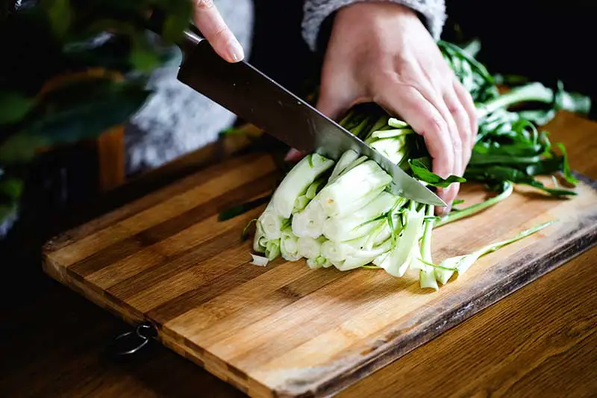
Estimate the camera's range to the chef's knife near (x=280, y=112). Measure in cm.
roughly 77.1 centimeters
